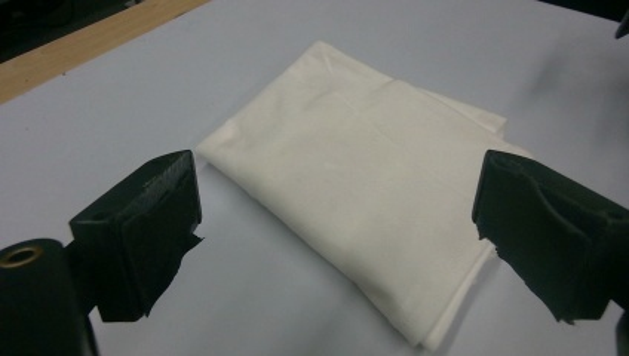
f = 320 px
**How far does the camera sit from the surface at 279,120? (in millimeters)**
Maybe 215 mm.

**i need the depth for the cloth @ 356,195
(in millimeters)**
The cloth @ 356,195 sits about 188 mm away.

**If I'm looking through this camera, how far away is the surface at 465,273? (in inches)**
About 6.5 in.

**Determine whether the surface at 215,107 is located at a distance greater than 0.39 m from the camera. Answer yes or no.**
no

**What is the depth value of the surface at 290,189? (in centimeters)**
Close to 18.9 cm.

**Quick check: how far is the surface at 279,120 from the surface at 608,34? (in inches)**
~14.5 in

